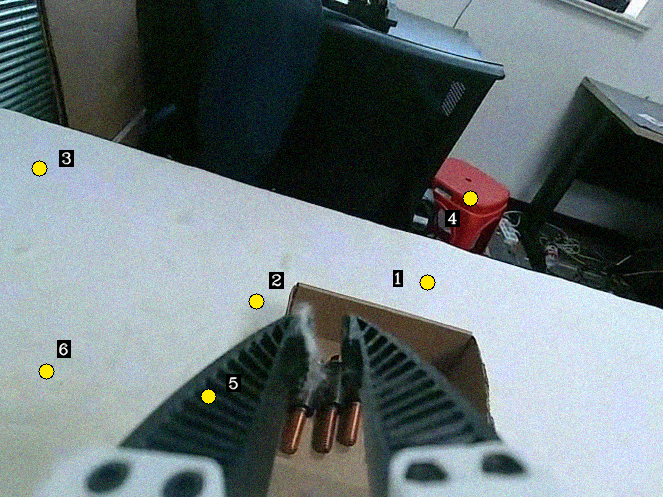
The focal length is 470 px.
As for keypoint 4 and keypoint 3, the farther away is keypoint 4.
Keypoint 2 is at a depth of 391 millimeters.
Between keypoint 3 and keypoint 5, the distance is 448 millimeters.
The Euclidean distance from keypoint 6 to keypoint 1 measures 334 millimeters.
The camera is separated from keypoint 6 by 291 millimeters.
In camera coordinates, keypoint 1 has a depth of 481 millimeters.
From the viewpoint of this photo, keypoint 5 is 97 millimeters away.
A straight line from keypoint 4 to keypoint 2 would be 964 millimeters long.
